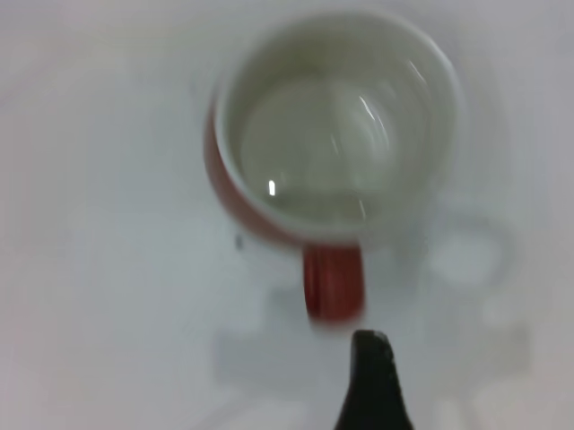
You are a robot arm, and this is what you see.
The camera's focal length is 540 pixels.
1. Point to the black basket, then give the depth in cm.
I can't find the black basket in this picture.
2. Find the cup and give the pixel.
column 335, row 134
